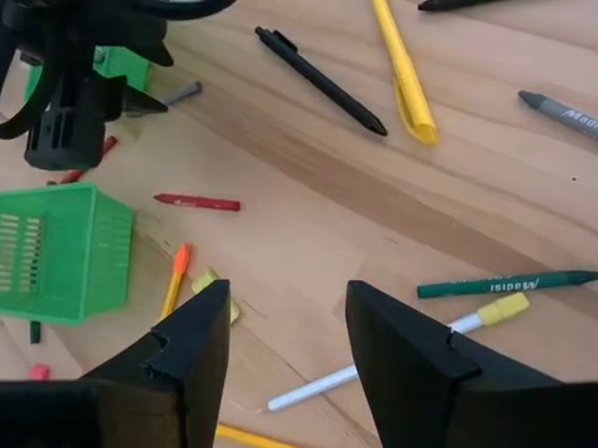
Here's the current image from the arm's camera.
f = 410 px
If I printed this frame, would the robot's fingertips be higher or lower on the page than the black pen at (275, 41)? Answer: lower
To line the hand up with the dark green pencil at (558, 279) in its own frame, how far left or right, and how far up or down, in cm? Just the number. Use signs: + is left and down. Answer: (-14.9, 4.4)
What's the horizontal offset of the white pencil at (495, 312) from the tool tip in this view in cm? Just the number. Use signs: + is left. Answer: -12.2
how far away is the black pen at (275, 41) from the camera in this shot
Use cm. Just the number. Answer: 31.7
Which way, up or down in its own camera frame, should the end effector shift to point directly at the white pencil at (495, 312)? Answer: down
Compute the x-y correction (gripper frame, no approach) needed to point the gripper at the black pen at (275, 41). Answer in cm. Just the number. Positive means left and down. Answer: (-0.6, -8.1)
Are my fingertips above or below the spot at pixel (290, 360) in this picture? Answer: above
